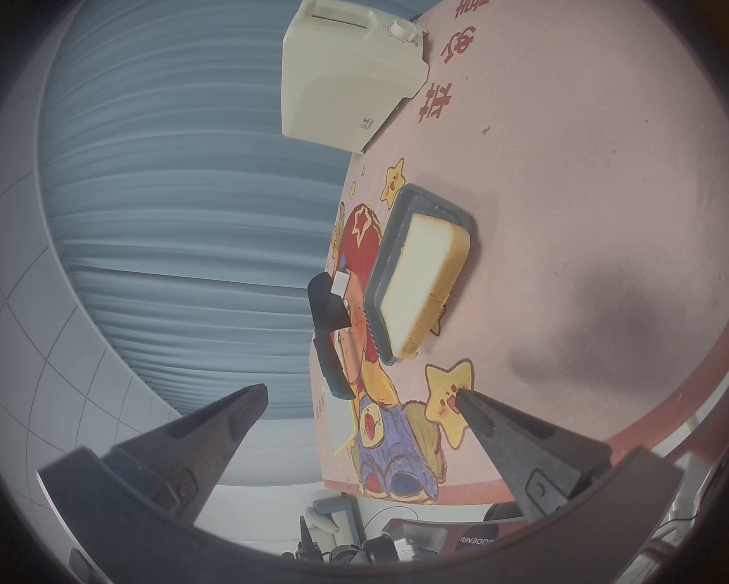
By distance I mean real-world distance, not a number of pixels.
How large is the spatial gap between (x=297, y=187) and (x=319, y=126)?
633 millimetres

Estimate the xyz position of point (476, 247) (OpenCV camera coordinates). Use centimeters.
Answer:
(7.0, -2.7, 11.4)

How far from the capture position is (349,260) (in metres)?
0.371

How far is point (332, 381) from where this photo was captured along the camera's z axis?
24.8cm

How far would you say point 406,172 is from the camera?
0.195 metres

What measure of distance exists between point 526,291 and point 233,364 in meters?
2.094

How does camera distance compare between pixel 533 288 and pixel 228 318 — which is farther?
pixel 228 318

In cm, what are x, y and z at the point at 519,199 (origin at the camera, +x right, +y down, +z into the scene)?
(8.3, -4.9, 8.5)

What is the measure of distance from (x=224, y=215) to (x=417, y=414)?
1053 mm

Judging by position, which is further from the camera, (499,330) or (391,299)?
(391,299)

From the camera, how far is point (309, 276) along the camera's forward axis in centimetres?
116.5

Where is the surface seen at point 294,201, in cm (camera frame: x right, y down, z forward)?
(-32.1, -41.5, 84.4)

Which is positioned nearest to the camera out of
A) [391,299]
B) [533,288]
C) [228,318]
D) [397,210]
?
[533,288]

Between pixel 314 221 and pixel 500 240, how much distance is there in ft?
3.138

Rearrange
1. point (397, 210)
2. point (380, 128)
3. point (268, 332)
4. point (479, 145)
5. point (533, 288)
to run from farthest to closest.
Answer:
point (268, 332), point (380, 128), point (397, 210), point (479, 145), point (533, 288)

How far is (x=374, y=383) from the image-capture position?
9.42 inches

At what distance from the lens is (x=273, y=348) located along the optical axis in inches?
61.56

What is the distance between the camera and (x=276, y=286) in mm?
1154

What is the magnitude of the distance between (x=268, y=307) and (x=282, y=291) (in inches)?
7.00

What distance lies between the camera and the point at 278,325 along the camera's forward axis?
1.400 meters

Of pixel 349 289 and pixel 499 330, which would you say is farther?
pixel 349 289

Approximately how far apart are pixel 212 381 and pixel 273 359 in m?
0.895

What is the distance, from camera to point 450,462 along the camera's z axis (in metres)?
0.110
